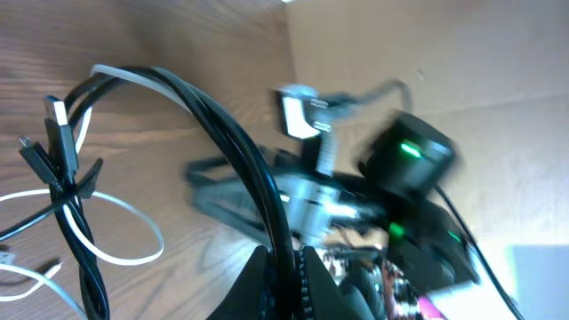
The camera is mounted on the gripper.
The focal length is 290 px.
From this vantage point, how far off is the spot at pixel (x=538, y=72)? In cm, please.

The depth is 71.3cm.

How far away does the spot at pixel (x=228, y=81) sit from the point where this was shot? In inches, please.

Approximately 23.3in.

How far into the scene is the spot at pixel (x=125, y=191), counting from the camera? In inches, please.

I'd say 14.5in.

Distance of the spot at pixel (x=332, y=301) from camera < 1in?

no

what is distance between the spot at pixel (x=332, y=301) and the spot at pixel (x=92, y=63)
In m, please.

They're about 0.398m apart.

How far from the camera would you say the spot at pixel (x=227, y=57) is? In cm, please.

Looks like 59.6cm.

